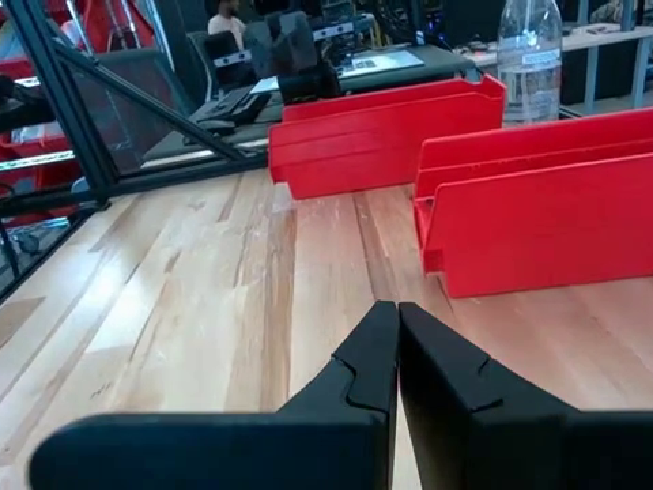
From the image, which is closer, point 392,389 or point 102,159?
point 392,389

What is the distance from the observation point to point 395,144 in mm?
524

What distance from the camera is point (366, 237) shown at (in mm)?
439

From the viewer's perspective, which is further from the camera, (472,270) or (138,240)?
(138,240)

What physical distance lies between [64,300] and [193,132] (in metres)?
0.359

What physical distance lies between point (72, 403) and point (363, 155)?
0.376 meters

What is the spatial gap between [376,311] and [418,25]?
143.7 centimetres

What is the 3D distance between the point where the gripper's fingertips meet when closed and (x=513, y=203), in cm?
21.2

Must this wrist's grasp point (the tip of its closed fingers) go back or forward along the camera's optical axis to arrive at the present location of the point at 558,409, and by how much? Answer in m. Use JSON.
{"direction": "back", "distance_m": 0.051}

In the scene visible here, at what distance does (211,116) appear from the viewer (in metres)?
1.146

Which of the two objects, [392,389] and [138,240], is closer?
[392,389]

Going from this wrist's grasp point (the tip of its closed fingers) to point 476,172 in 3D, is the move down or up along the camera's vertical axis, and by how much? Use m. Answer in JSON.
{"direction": "up", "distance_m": 0.082}

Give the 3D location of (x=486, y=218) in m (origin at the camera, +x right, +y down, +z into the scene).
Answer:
(0.110, -0.018, 0.293)

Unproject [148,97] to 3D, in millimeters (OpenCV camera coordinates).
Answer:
(-272, -228, 700)

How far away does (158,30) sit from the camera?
2770mm

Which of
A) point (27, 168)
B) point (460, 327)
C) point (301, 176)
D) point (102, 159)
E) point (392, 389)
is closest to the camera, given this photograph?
point (392, 389)

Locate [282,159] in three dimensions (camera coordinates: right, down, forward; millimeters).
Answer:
(-53, -104, 544)

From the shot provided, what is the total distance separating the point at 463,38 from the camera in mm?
2755

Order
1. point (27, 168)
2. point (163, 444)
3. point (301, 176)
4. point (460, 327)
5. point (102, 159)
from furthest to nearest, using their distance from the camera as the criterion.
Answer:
point (27, 168), point (102, 159), point (301, 176), point (460, 327), point (163, 444)

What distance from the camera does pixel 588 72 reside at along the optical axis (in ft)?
9.324

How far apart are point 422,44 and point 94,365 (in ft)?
4.161

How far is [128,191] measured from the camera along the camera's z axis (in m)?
0.743

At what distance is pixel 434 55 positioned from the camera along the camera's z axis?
107.3cm

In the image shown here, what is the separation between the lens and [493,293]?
12.69 inches

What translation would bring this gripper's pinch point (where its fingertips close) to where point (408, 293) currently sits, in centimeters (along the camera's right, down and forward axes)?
(4.7, 1.9, 23.6)

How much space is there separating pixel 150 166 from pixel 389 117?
49.6cm

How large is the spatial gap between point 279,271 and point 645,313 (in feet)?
0.955
